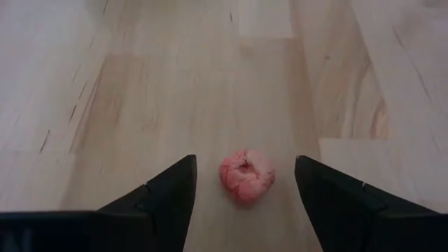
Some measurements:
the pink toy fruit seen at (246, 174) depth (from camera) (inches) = 4
